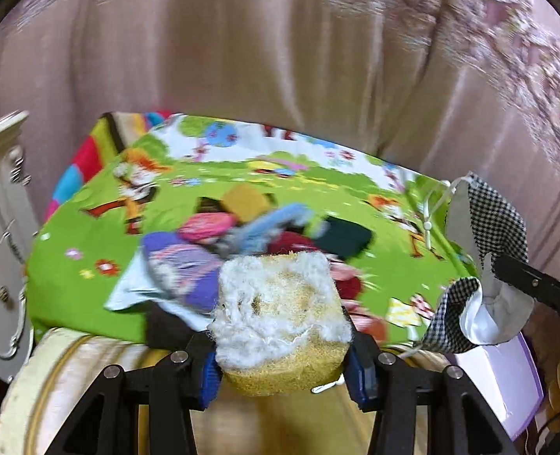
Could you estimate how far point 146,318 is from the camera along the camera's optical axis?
0.595 feet

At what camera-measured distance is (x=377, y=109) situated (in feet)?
2.068

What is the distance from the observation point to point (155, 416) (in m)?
0.044

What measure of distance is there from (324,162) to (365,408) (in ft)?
2.318

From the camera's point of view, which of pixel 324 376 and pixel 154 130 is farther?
pixel 154 130

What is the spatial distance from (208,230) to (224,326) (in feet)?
0.679

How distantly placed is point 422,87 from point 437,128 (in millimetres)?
150

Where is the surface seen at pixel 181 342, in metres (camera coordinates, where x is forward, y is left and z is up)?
(0.184, 0.089, -0.101)

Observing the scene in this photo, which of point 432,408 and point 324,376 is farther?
point 324,376

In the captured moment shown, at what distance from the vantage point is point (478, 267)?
0.133m

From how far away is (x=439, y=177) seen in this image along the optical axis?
698 mm

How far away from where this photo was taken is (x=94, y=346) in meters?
0.148

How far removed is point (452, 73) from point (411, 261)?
1.902 feet

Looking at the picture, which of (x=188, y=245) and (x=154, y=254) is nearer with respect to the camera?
(x=154, y=254)

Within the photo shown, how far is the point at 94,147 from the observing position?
12.23 inches

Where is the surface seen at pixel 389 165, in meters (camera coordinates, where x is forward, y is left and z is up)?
(0.766, -0.381, 0.222)

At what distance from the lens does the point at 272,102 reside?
61.3 cm

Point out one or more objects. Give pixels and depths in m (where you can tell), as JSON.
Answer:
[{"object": "green cartoon blanket", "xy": [83, 290], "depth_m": 0.198}, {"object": "yellow sponge", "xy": [282, 321], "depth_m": 0.088}, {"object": "striped cushion", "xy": [71, 372]}]
